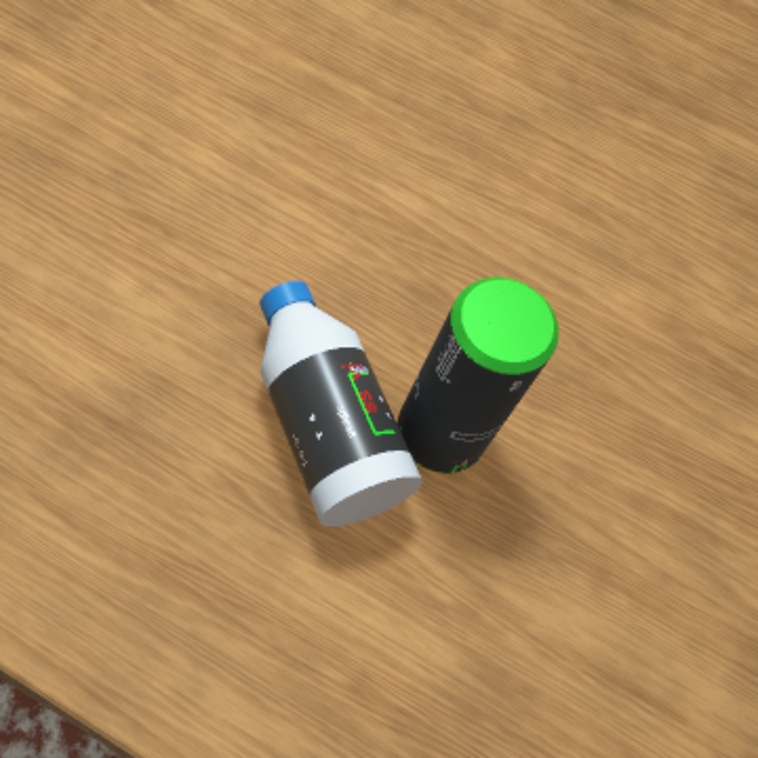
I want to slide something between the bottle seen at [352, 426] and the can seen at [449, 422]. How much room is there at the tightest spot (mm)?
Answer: 8 millimeters.
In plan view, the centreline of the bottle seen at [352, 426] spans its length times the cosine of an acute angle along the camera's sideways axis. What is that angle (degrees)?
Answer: 67°.
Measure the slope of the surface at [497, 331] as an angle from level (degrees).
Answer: 0°.
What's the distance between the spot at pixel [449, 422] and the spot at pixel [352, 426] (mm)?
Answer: 50 millimeters.
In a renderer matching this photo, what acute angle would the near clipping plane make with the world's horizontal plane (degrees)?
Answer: 29°.
